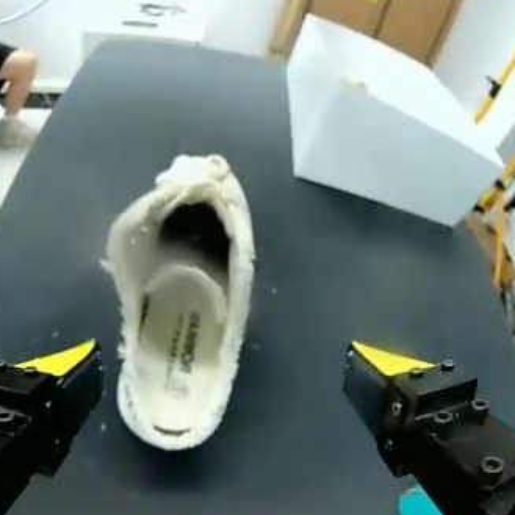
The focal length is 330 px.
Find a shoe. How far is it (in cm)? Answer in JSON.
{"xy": [177, 316], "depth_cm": 24.3}
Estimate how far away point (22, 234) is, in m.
0.28
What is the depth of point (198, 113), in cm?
46.8
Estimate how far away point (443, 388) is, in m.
0.06
